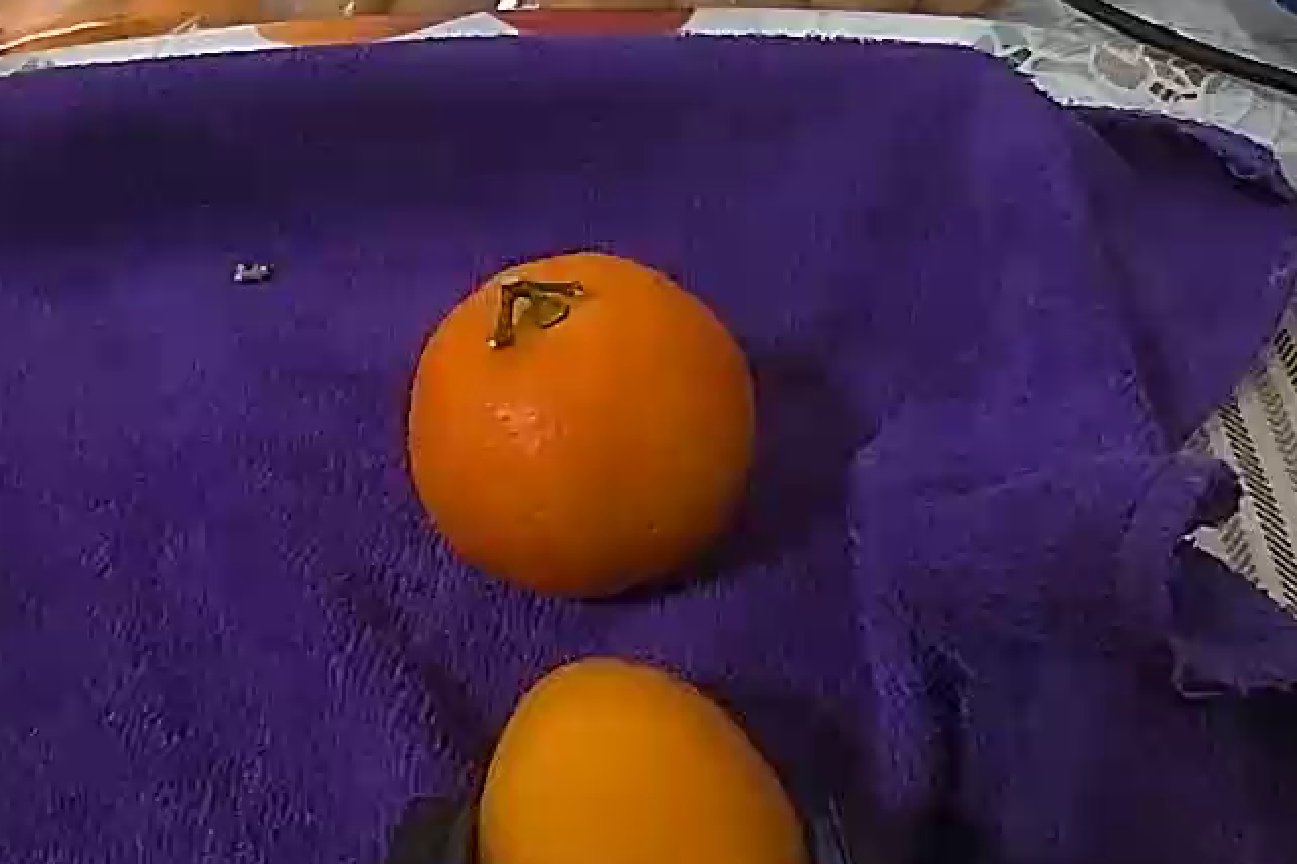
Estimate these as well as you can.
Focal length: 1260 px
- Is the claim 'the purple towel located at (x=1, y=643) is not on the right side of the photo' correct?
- Yes.
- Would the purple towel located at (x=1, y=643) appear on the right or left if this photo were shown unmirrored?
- Left.
